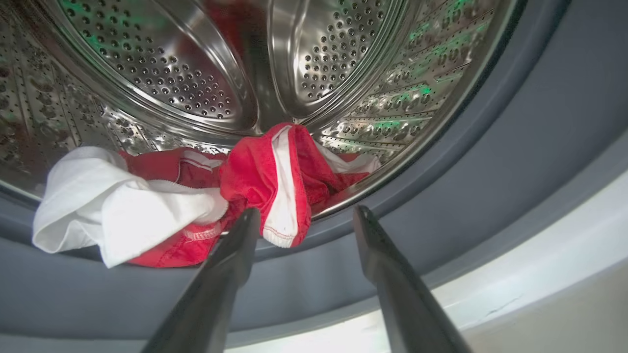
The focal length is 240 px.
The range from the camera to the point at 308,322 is 0.150 metres.
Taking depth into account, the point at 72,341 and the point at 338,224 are 0.172 metres apart.
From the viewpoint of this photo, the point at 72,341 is 0.121 metres away.
